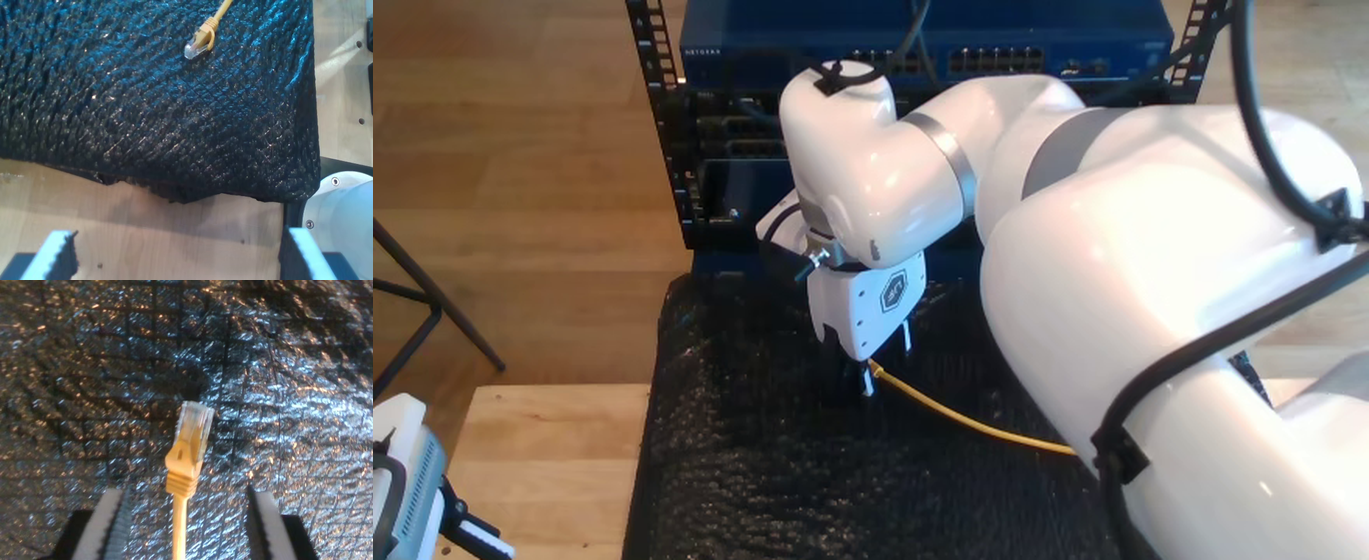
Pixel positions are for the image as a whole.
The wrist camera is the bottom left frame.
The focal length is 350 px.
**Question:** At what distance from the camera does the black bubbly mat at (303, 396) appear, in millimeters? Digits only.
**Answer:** 148

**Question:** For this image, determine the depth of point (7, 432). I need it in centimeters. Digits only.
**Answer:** 14.2

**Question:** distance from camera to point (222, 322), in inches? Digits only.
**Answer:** 5.2

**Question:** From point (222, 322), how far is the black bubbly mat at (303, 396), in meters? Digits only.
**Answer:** 0.047

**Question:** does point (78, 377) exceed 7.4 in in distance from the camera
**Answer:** nope

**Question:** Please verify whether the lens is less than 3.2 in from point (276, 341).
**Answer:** nope

